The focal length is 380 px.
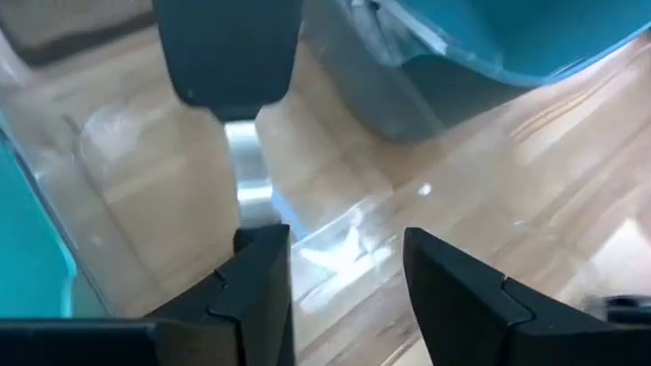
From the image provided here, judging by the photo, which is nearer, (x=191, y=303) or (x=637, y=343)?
(x=637, y=343)

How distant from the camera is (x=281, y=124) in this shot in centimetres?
26.2

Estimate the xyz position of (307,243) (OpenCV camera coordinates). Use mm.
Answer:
(-12, 39, 244)

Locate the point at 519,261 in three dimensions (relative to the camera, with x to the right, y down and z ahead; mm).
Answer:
(148, 60, 289)

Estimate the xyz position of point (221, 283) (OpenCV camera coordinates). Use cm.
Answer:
(-2.0, 1.9, 6.9)

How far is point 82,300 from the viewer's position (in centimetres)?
19.6

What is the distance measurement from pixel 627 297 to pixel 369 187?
216 mm

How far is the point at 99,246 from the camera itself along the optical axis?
206mm

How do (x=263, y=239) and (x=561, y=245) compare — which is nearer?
(x=263, y=239)

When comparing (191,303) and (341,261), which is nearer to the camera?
(191,303)

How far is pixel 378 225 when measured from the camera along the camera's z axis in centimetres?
26.3

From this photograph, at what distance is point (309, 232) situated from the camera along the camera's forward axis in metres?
0.247

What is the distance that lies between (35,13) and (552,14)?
1.168 ft

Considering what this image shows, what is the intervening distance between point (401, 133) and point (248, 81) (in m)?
0.122

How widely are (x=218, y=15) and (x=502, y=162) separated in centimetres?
24.8

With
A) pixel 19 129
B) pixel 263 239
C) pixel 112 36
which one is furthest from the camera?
pixel 112 36

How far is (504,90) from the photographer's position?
185mm

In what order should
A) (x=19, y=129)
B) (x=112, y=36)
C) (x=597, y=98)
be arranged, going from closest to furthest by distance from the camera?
(x=19, y=129) → (x=112, y=36) → (x=597, y=98)

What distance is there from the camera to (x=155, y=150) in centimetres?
23.2

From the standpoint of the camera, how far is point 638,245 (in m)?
0.325

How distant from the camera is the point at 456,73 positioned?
0.586 feet

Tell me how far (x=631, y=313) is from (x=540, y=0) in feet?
0.804

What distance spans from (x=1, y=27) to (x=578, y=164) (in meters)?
0.441
